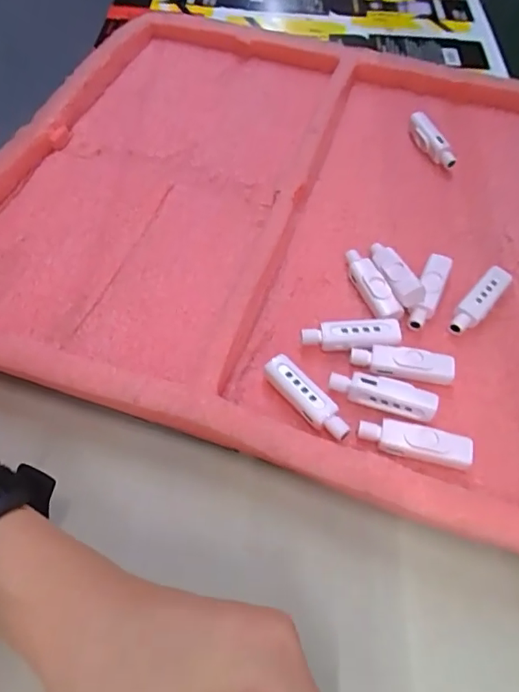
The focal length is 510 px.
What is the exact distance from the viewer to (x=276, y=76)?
1.505 feet

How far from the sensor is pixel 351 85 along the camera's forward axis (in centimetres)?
44.0

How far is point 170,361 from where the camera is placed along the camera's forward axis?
0.945ft

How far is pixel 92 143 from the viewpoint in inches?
15.54

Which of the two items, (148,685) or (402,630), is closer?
(148,685)

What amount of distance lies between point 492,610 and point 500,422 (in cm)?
9.4

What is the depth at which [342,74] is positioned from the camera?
437 millimetres

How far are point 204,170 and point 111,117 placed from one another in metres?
0.103

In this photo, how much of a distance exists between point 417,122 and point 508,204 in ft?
0.319

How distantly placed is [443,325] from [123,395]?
0.632 feet

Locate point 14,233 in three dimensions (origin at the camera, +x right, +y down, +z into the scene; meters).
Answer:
(-0.164, -0.076, 0.345)

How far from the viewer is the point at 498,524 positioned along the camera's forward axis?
0.755 ft

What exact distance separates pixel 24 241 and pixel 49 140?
95 mm

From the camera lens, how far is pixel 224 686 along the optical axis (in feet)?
0.514

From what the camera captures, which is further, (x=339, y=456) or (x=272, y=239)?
(x=272, y=239)

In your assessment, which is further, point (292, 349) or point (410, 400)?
point (292, 349)

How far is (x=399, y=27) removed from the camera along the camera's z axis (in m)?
0.556

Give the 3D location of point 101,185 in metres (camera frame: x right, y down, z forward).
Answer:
(-0.116, -0.118, 0.376)

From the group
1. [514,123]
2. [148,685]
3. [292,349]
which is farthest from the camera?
[514,123]

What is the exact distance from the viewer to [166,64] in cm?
46.9

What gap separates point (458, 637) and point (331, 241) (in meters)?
0.240

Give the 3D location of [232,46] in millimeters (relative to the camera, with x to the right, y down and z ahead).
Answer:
(-25, -275, 472)

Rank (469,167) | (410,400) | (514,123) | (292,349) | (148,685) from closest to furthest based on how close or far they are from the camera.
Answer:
1. (148,685)
2. (410,400)
3. (292,349)
4. (469,167)
5. (514,123)
